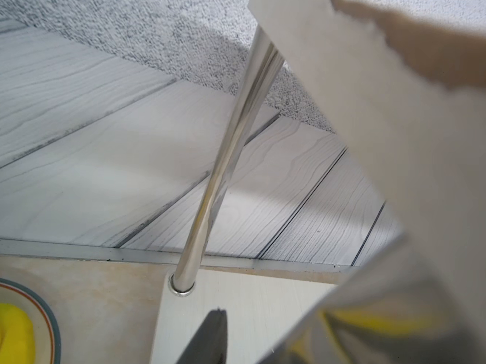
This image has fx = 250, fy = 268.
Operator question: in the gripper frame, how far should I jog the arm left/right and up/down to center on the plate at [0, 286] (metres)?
0.266 m left, 0.118 m down

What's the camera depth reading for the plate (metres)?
0.247 m

